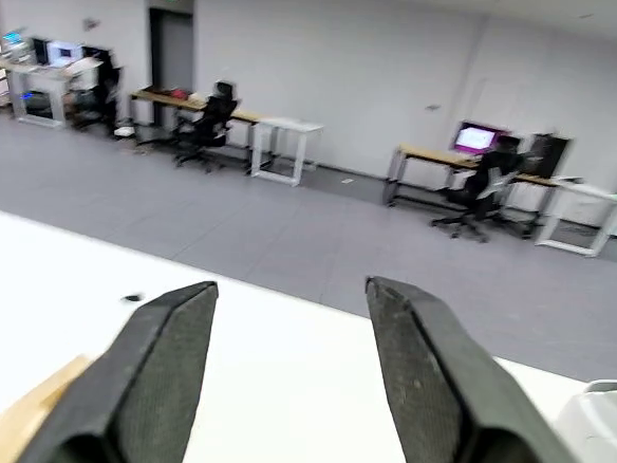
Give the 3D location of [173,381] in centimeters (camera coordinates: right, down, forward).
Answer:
(-3.0, 3.3, 6.8)

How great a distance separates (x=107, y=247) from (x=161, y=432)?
1.837 ft

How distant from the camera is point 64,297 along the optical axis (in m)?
0.410

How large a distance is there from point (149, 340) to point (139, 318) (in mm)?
11

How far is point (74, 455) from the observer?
5.0cm

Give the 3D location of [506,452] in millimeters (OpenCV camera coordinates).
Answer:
(31, 34, 48)

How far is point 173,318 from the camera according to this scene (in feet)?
0.229

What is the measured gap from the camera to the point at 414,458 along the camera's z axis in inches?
2.59

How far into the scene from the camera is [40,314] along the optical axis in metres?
0.377

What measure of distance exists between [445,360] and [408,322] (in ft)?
0.044

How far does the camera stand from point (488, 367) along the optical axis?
0.058 meters

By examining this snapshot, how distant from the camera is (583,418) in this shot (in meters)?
0.334

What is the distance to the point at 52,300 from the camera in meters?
0.401

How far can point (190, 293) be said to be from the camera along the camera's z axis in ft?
0.275

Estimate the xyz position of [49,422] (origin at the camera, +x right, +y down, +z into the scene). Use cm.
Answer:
(-4.5, 3.3, 5.2)
